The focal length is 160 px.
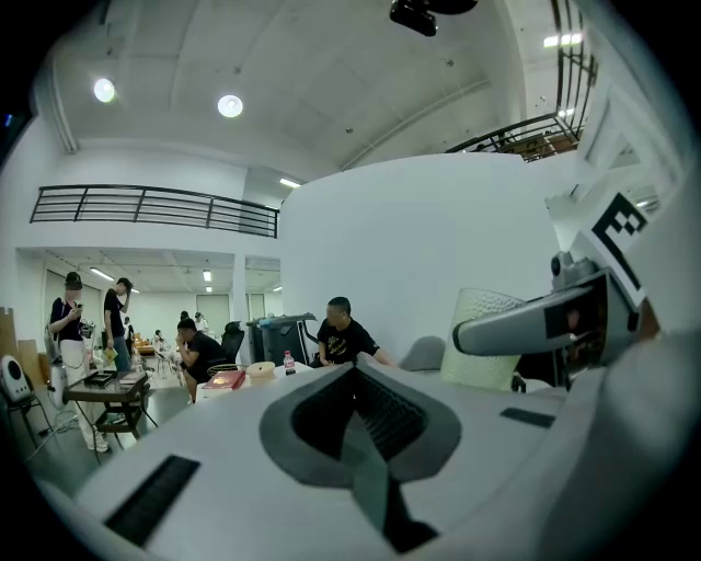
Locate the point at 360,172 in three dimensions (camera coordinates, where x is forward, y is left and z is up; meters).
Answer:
(1.896, -0.133, 1.389)

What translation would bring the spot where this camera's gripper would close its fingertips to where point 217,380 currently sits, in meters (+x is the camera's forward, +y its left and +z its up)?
(0.558, 0.735, -0.497)

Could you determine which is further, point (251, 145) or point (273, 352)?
point (251, 145)

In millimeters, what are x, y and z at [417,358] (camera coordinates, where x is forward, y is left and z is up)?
(1251, -566, -663)

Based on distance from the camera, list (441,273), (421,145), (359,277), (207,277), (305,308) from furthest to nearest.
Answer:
1. (421,145)
2. (207,277)
3. (305,308)
4. (359,277)
5. (441,273)

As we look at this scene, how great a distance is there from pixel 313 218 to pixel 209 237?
214.8cm

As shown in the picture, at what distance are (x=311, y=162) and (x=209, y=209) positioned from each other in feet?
11.310

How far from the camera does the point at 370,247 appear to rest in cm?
176.5

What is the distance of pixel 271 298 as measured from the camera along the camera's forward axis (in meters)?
6.742

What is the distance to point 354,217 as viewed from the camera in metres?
1.953

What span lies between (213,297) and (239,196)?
15.630ft

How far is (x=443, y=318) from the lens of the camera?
122.3 centimetres

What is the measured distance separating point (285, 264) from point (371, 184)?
2364 millimetres

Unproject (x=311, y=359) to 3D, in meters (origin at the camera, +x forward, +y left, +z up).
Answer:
(1.891, 0.482, -0.989)

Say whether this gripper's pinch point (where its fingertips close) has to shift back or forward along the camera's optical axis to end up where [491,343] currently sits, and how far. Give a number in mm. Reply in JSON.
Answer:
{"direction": "back", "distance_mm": 26}

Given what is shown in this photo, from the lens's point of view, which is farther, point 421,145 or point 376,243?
point 421,145

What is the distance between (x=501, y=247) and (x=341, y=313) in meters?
1.351

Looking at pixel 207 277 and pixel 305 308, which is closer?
pixel 305 308

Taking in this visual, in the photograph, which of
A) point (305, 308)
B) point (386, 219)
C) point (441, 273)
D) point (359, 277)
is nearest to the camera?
point (441, 273)

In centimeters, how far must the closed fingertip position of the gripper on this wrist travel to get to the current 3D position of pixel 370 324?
168.0

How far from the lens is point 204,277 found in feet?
12.039

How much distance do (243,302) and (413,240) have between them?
10.318 ft

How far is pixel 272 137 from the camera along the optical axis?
3.664 meters

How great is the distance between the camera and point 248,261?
11.898 ft

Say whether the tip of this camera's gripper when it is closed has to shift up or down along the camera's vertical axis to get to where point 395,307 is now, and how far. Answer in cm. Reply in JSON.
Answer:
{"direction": "down", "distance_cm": 20.7}

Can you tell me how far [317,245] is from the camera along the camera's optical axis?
2473 millimetres

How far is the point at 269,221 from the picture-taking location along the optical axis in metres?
3.679
